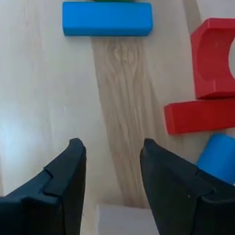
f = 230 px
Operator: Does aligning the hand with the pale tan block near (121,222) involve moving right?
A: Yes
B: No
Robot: A
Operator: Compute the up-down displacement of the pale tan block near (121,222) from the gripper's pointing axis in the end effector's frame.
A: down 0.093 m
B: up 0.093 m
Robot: A
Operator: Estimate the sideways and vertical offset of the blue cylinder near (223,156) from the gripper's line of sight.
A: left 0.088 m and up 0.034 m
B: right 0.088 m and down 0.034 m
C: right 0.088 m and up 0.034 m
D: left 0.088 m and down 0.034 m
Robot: B
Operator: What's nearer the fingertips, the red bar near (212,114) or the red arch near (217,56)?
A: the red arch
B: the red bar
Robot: B
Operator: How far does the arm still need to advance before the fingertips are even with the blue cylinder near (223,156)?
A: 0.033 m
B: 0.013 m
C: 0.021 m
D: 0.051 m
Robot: D
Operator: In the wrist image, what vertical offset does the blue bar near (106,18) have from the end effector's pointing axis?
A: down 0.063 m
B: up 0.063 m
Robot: B
